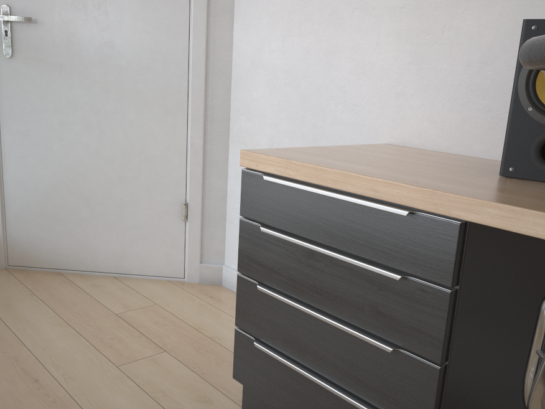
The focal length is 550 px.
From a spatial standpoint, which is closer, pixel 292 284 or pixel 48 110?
pixel 292 284

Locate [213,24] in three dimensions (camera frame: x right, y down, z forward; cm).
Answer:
(-24, -74, 231)

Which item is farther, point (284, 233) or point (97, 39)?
point (97, 39)

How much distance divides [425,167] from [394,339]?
42cm

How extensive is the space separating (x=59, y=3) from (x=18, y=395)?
1574 millimetres

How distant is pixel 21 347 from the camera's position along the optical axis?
187 centimetres

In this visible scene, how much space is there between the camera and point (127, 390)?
1.65 m

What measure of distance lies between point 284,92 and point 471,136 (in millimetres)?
794

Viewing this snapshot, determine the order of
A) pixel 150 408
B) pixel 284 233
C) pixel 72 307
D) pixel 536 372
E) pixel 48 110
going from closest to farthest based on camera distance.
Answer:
pixel 536 372 → pixel 284 233 → pixel 150 408 → pixel 72 307 → pixel 48 110

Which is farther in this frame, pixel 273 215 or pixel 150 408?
pixel 150 408

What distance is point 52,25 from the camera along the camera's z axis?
2348 millimetres

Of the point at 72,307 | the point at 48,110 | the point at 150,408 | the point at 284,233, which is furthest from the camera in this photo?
the point at 48,110

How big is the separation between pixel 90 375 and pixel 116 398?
0.16 m

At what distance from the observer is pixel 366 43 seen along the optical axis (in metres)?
1.80

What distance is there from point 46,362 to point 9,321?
1.25 ft

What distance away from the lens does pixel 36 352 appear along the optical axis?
1.84 meters

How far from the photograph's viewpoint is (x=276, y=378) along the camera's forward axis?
138 centimetres

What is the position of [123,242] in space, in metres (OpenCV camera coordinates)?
(-0.68, 0.17, 2.53)

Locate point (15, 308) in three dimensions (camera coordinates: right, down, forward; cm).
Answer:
(-100, 41, 217)

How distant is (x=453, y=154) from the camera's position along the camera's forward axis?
1.58m

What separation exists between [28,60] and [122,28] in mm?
431

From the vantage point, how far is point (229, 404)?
1596mm

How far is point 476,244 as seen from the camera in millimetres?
998
